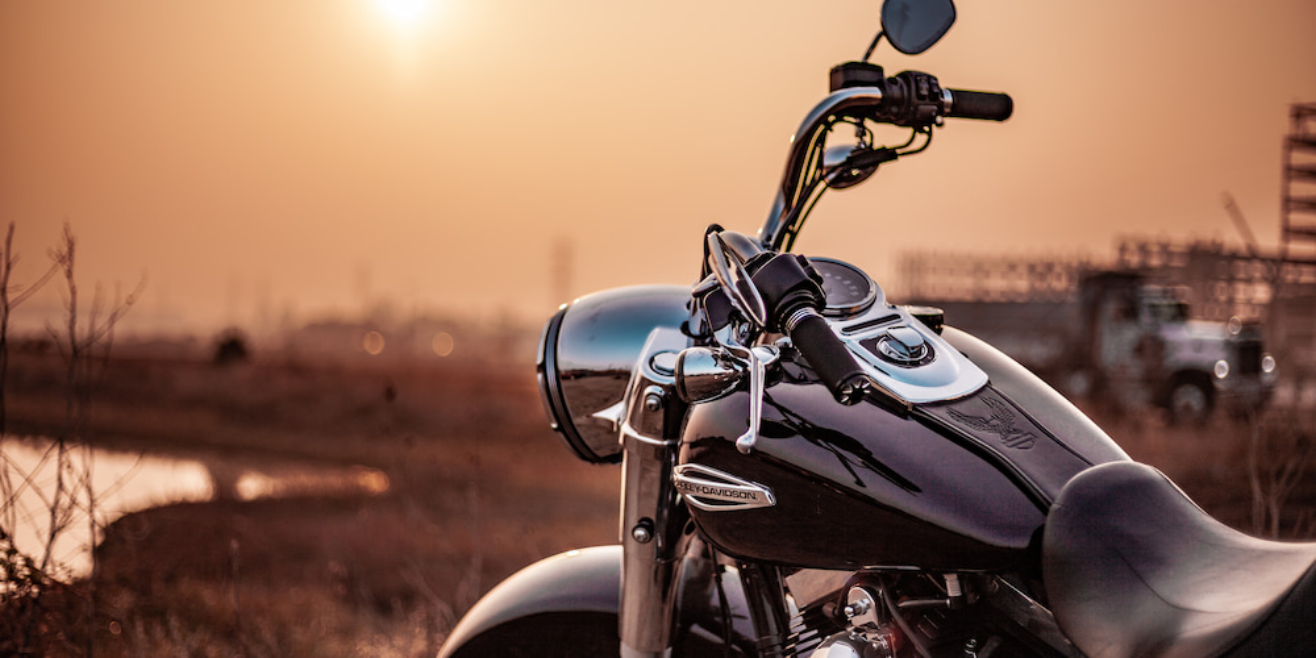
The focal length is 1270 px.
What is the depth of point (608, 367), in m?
1.707
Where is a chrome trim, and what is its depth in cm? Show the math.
Location: (915, 371)
Edges: (829, 319), (975, 391)
Span in pixels = sqrt((975 - 829)^2 + (391 - 319)^2) = 163 px
True span ≈ 18.1 cm
Distance = focal length * true span / span in pixels = 1270 * 18.1 / 163 = 141.0 cm
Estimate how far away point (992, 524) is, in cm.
129.8
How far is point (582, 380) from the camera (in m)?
1.730
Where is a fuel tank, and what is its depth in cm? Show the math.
Location: (887, 473)
Edges: (678, 484), (1124, 457)
Span in pixels = sqrt((1124 - 678)^2 + (484 - 457)^2) = 447 px
True span ≈ 48.3 cm
Distance = focal length * true span / span in pixels = 1270 * 48.3 / 447 = 137.2 cm
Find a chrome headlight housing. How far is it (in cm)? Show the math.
Location: (599, 361)
Edges: (561, 434), (638, 286)
Span in pixels = sqrt((638 - 561)^2 + (434 - 286)^2) = 167 px
True span ≈ 22.9 cm
Distance = focal length * true span / span in pixels = 1270 * 22.9 / 167 = 174.1 cm
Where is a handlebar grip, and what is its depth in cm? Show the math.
Location: (828, 355)
Edges: (795, 312), (861, 399)
Span in pixels = sqrt((861 - 795)^2 + (399 - 312)^2) = 109 px
True span ≈ 11.0 cm
Distance = focal length * true span / span in pixels = 1270 * 11.0 / 109 = 128.2 cm
